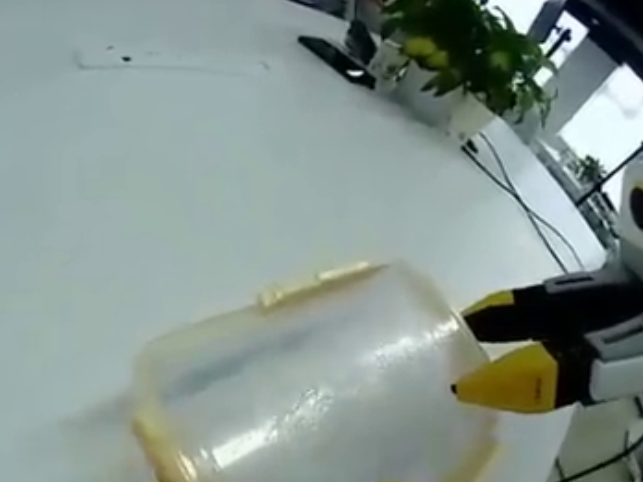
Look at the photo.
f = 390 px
Prompt: What distance is the potted plant at column 481, row 37 from the camera at?
Response: 60.9 centimeters

Prompt: Pixel column 544, row 60 closer than pixel column 475, row 349?
Response: no

Prompt: how far away is pixel column 50, row 211 from the camera in this shot
Response: 19.7 centimeters

Prompt: how much further back is pixel column 462, row 128 compared to pixel column 97, row 237
Response: 51.8 centimeters

Prompt: Find which of pixel column 551, row 156 and pixel column 562, row 104 lies farther from the camera.
Response: pixel column 562, row 104

Prompt: Pixel column 462, row 128 and the potted plant at column 481, row 37: distance?
Response: 19.1 centimeters

